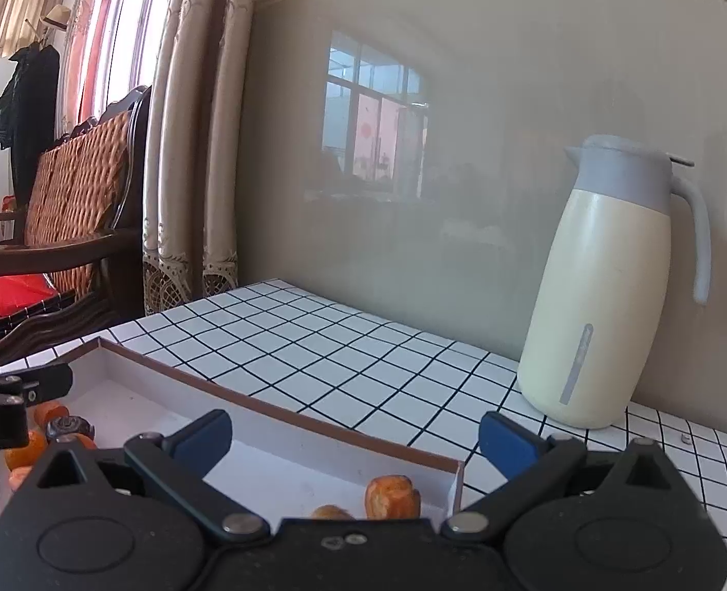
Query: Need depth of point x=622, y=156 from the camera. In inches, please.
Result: 10.0 in.
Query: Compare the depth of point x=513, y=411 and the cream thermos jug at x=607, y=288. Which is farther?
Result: Point x=513, y=411.
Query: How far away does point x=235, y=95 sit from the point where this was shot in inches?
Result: 22.0 in.
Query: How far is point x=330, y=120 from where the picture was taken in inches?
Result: 21.4 in.
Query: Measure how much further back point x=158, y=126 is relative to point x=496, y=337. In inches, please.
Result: 3.5 in.
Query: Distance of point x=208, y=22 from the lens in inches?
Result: 19.8 in.
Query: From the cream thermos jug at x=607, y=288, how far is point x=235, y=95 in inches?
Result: 23.9 in.
